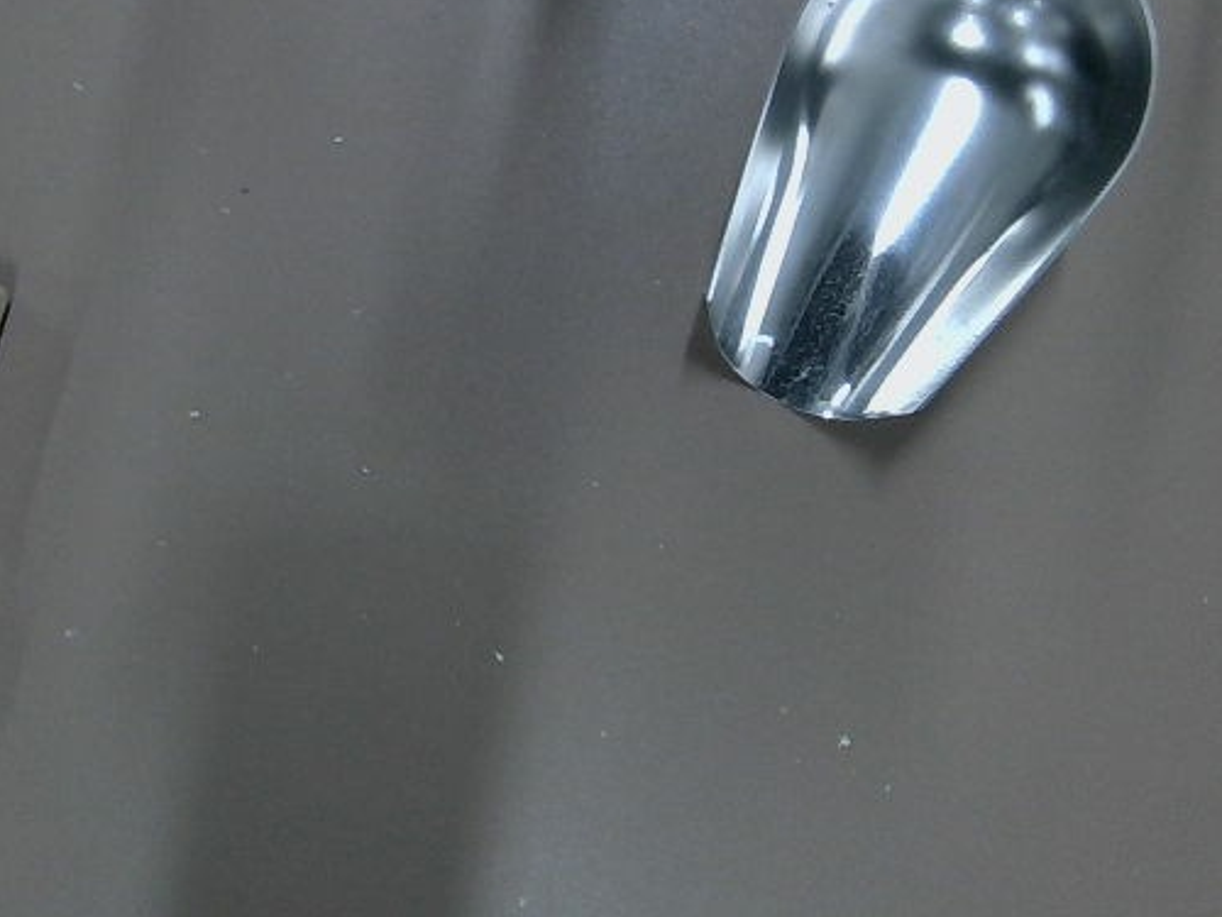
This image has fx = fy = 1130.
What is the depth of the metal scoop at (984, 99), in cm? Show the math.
Actual span ≈ 9.7 cm
Edges: (796, 25), (1130, 158)
Span in pixels = √((1130 - 796)² + (158 - 25)²) = 360 px
Distance = focal length · actual span / span in pixels = 1130 · 9.7 / 360 = 30.4 cm
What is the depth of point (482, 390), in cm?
34.4
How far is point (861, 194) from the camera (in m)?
0.32
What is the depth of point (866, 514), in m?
0.34
